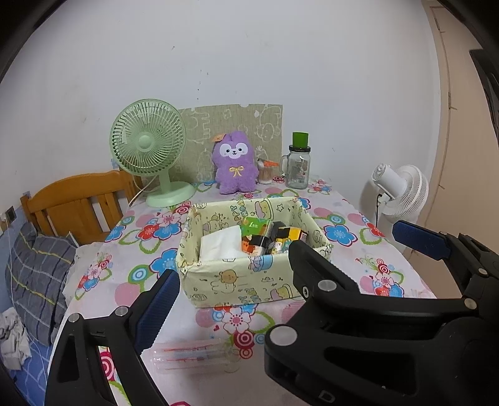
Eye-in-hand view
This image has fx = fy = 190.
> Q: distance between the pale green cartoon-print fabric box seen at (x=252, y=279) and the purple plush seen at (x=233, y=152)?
18.1 inches
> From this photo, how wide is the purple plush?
4.9 inches
